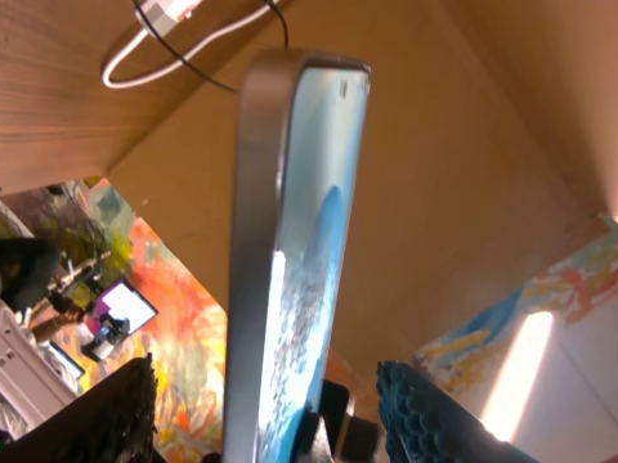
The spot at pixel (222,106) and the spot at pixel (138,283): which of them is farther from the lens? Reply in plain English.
The spot at pixel (138,283) is further.

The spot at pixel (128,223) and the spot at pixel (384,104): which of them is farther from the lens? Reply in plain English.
The spot at pixel (128,223) is further.

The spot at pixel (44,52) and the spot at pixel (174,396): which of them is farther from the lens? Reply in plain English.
The spot at pixel (174,396) is further.

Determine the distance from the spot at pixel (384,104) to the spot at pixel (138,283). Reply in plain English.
approx 205.5 centimeters

